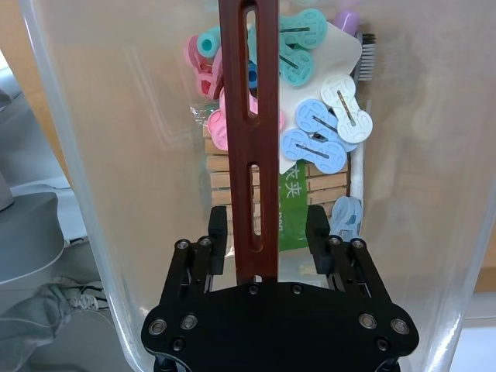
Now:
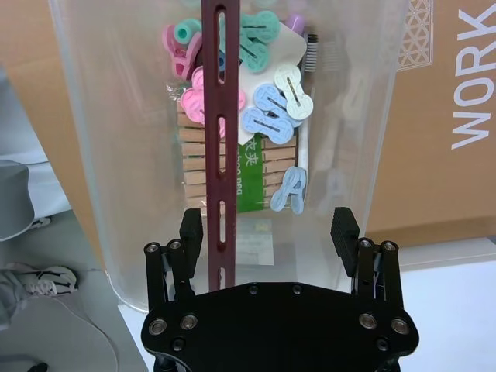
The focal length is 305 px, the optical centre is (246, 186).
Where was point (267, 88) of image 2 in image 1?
[312, 105]
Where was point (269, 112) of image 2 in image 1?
[314, 134]
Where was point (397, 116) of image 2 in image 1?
[483, 131]
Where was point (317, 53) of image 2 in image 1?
[374, 57]
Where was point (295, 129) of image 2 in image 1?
[348, 153]
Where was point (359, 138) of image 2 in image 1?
[431, 160]
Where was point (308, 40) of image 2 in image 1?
[363, 42]
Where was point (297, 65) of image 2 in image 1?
[350, 74]
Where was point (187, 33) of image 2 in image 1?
[212, 45]
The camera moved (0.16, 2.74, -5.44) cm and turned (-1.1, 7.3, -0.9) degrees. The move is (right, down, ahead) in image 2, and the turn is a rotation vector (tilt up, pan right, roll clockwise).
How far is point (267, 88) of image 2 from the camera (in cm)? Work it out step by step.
Match in image 1: (312, 105)
Lens distortion: small
Without the rotation = (312, 105) rotated by (1.1, -7.3, 0.9) degrees = (274, 101)
Disparity in y = 101 − 88 = 13 px
Pixels from centre = 101 − 186 = -85 px
Depth = (focal length × move down − pixels from centre × move ahead) / disparity = (305 × 2.74 − (-85) × (-5.44)) / 13 = (835.7 − 462.4) / 13 = 373.3 / 13 = 28.7 cm
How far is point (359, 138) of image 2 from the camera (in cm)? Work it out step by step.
Match in image 1: (431, 160)
Lens distortion: small
Without the rotation = (431, 160) rotated by (1.1, -7.3, 0.9) degrees = (382, 158)
Disparity in x = 382 − 359 = 23 px
Pixels from centre = 382 − 246 = 136 px
Depth = (focal length × move right − pixels from centre × move ahead) / disparity = (305 × 0.16 − 136 × (-5.44)) / 23 = (48.8 − (-739.84)) / 23 = 788.64 / 23 = 34.3 cm
